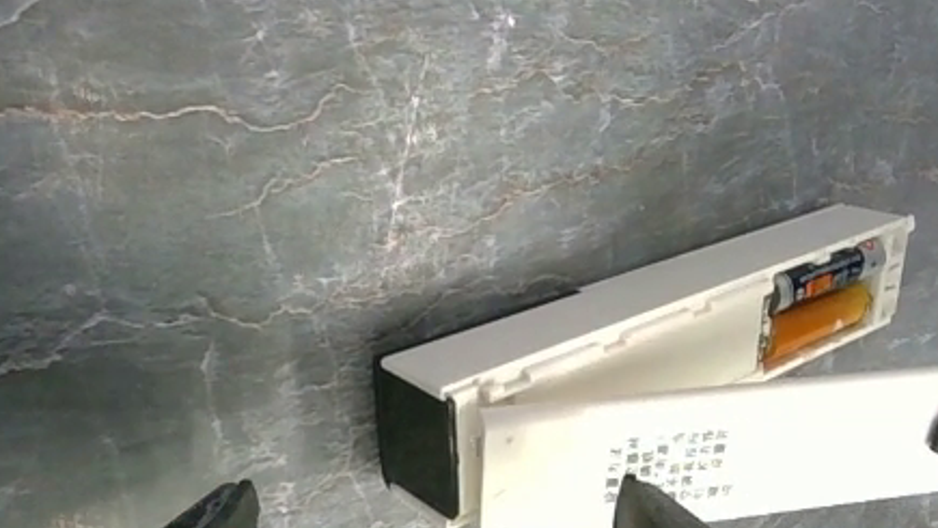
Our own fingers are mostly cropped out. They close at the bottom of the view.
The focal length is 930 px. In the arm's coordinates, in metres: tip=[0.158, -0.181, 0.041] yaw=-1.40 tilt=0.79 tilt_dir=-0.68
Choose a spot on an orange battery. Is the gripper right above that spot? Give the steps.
Orange battery: at (814, 322)
Going straight down, the gripper lands at: (328, 440)
Offset right in the image ≈ 0.121 m
Offset up in the image ≈ 0.006 m
Image right, in the arm's axes = (cos(yaw), sin(yaw)) = (cos(-1.40), sin(-1.40)) = (0.170, -0.985)
Image up, in the arm's axes = (-sin(yaw), cos(yaw)) = (0.985, 0.170)
Move = offset right × image right + offset up × image up = 0.121 × (0.170, -0.985) + 0.006 × (0.985, 0.170) = (0.026, -0.118) m
New position = tip + move = (0.158, -0.181) + (0.026, -0.118) = (0.184, -0.299) m
Length of the move = √(0.026² + (-0.118)²) = 0.121 m
Lined up (within 0.02 m)? 0.121 ≥ 0.02, so no
